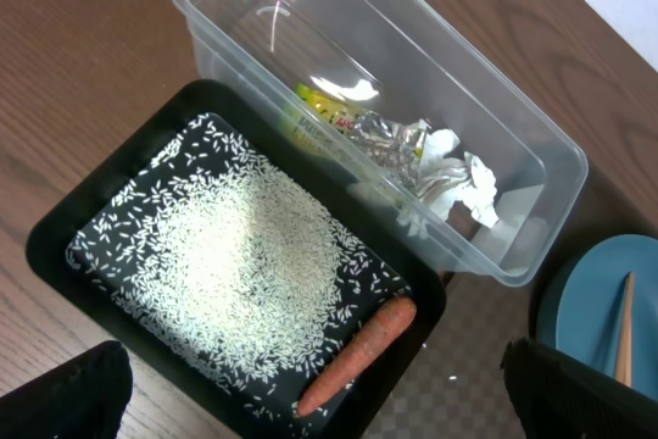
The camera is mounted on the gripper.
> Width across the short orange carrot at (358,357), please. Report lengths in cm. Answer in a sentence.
The width of the short orange carrot at (358,357) is 2.4 centimeters.
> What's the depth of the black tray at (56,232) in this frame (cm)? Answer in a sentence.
The range from the camera to the black tray at (56,232) is 28.0 centimeters.
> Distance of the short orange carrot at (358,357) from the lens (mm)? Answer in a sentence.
The short orange carrot at (358,357) sits 315 millimeters from the camera.
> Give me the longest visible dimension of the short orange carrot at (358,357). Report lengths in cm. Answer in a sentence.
The length of the short orange carrot at (358,357) is about 12.7 centimeters.
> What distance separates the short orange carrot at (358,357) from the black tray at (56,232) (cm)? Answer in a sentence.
A straight line from the short orange carrot at (358,357) to the black tray at (56,232) would be 24.4 centimeters long.
